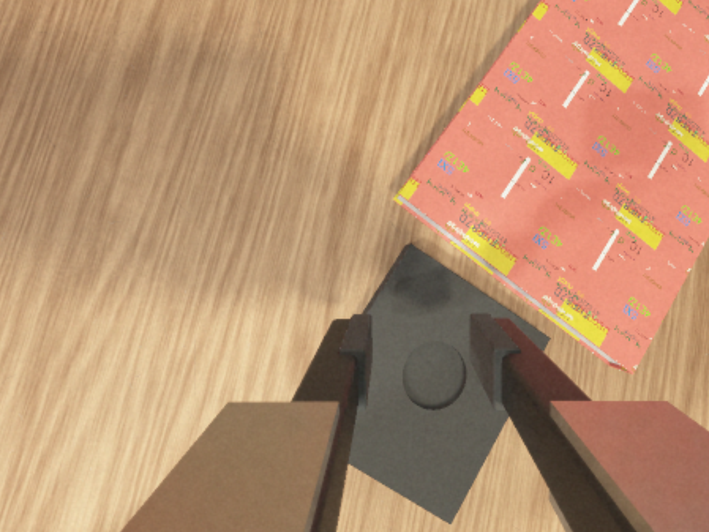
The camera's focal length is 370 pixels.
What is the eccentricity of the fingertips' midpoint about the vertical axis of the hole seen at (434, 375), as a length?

about 33 millimetres

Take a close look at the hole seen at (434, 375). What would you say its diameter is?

about 34 millimetres

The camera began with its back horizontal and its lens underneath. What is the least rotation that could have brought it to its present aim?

about 5 degrees

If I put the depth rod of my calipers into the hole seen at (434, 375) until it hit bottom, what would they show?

about 4 millimetres

